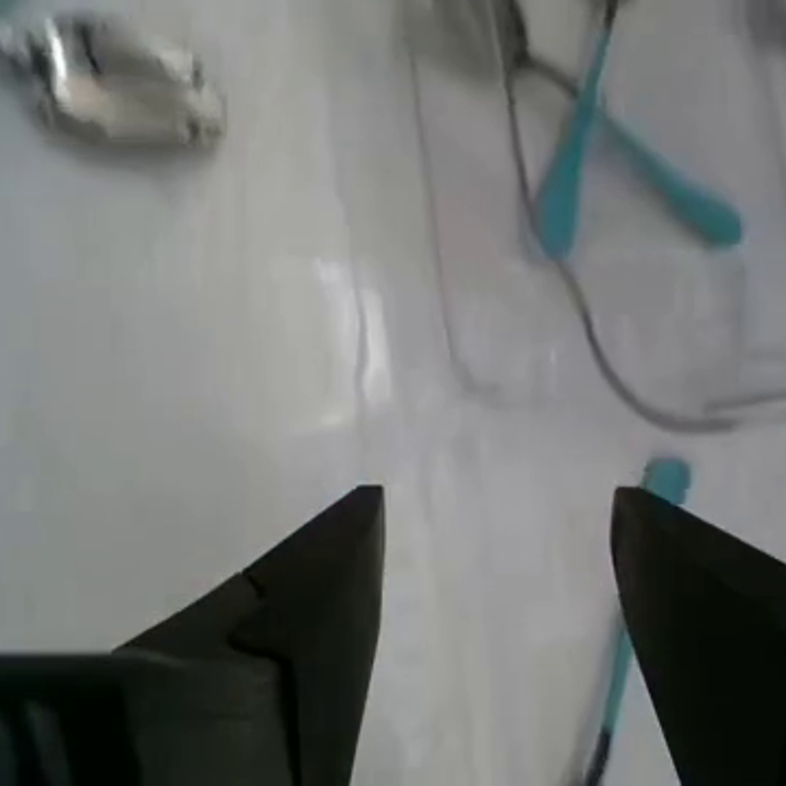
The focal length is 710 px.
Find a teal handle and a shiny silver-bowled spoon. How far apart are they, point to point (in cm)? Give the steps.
Teal handle: pixel (704, 210), depth ≈ 32.1 cm
Shiny silver-bowled spoon: pixel (123, 90), depth ≈ 22.8 cm
Offset in the image plane ≈ 22.4 cm
Depth offset = 32.1 − 22.8 = 9.3 cm
Straight-line distance = √(offset in the image plane² + depth offset²) = √(22.4² + 9.3²) = 24.3 cm
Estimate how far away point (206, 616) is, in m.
0.066
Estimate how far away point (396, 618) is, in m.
0.259
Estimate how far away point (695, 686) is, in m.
0.079
